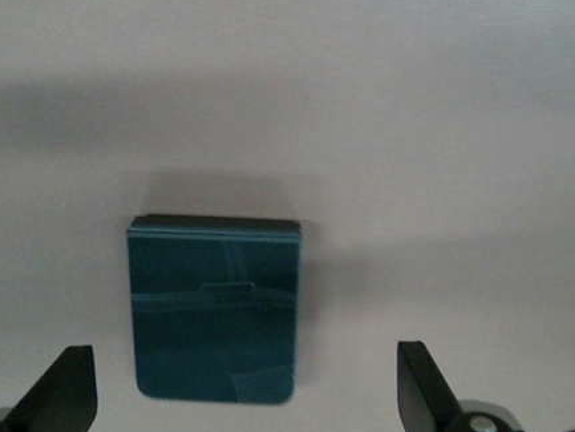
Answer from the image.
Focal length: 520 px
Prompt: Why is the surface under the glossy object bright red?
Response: It isn't red; it's pale grey.

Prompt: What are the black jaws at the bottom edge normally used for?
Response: Gripping and picking up objects.

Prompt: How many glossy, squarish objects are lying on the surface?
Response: Just one.

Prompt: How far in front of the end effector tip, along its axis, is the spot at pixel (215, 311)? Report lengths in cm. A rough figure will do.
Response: 5

